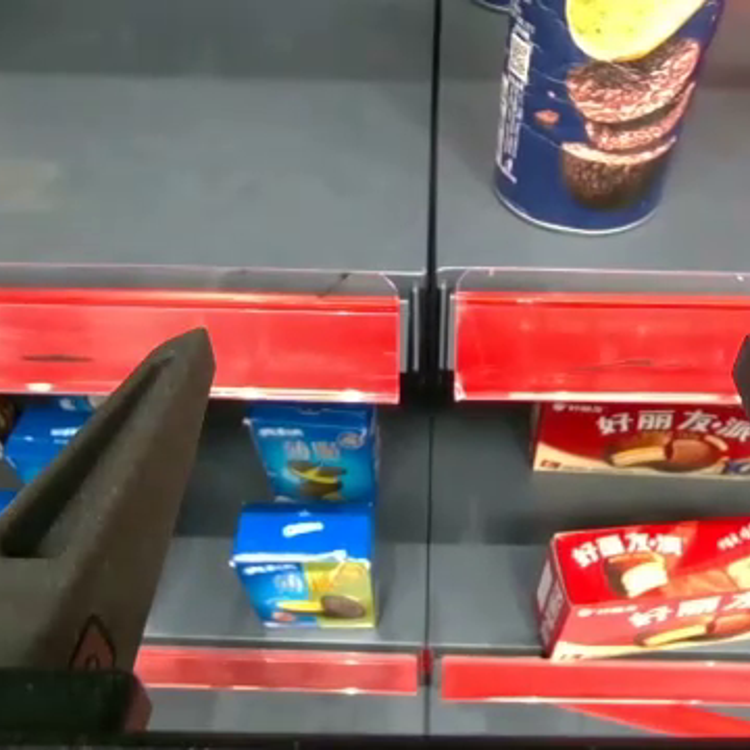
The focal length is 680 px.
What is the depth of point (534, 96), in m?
0.227
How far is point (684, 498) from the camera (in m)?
0.614
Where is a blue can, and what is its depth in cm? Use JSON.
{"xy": [607, 55], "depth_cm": 20.6}
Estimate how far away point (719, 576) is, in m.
0.473
